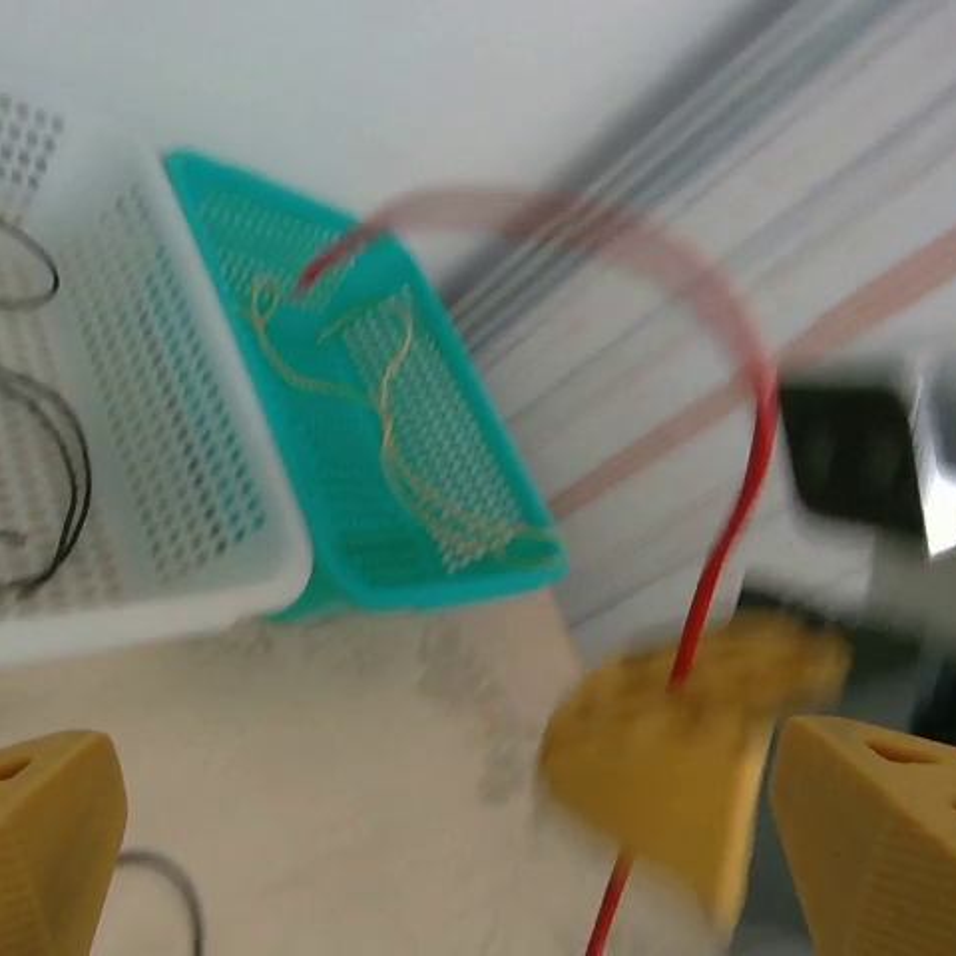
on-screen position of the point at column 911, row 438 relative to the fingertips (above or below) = above
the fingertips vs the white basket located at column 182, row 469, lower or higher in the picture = lower
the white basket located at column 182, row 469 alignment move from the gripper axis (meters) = 0.146 to the left; 0.119 down
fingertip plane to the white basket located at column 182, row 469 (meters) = 0.327
